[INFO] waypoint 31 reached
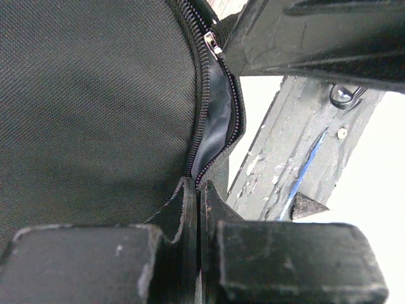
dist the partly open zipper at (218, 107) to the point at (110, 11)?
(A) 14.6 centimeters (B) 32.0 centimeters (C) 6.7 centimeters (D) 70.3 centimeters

(C) 6.7 centimeters

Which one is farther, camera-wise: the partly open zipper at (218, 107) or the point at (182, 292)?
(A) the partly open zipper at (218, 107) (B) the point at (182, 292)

(A) the partly open zipper at (218, 107)

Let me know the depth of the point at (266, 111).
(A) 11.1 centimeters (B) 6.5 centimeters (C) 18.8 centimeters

(C) 18.8 centimeters

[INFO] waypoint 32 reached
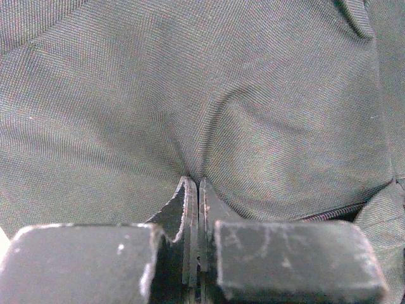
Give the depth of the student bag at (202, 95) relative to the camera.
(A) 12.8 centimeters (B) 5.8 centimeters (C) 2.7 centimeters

(A) 12.8 centimeters

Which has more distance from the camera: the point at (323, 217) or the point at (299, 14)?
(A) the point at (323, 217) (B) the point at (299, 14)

(A) the point at (323, 217)

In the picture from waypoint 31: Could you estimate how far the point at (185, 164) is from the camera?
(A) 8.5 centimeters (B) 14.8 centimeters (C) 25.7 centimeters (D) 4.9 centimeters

(B) 14.8 centimeters

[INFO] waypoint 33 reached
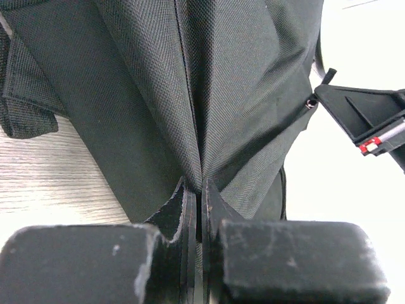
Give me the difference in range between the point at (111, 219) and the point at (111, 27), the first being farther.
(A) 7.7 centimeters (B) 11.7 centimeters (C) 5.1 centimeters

(B) 11.7 centimeters

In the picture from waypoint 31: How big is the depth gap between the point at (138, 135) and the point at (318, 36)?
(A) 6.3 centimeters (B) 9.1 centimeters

(A) 6.3 centimeters

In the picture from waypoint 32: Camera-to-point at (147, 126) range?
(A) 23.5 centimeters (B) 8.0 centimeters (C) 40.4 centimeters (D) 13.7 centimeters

(D) 13.7 centimeters

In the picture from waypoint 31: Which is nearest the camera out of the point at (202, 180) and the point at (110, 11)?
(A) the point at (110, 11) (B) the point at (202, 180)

(A) the point at (110, 11)

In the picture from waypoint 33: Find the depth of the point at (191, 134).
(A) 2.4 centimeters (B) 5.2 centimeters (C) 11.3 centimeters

(C) 11.3 centimeters

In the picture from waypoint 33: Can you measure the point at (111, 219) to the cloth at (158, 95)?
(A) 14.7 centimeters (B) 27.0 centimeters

(A) 14.7 centimeters

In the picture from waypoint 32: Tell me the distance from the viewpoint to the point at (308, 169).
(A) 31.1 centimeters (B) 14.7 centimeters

(B) 14.7 centimeters

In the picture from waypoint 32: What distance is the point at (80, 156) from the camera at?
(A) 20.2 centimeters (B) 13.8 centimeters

(B) 13.8 centimeters

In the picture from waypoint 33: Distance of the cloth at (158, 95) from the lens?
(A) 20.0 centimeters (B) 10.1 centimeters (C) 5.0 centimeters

(B) 10.1 centimeters

